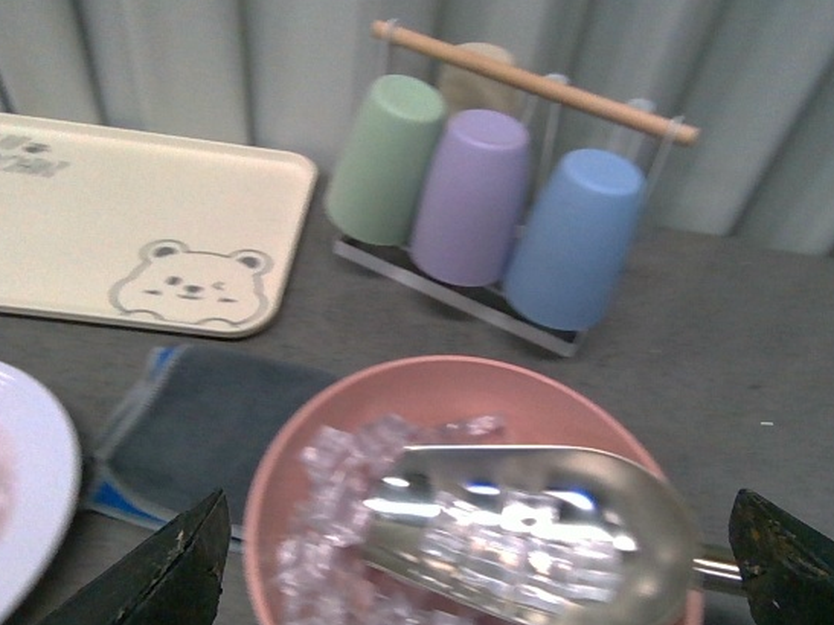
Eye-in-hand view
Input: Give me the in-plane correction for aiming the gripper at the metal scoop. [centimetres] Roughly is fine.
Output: 6 centimetres right, 14 centimetres down
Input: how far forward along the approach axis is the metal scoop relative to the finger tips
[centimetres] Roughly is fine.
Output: 13 centimetres
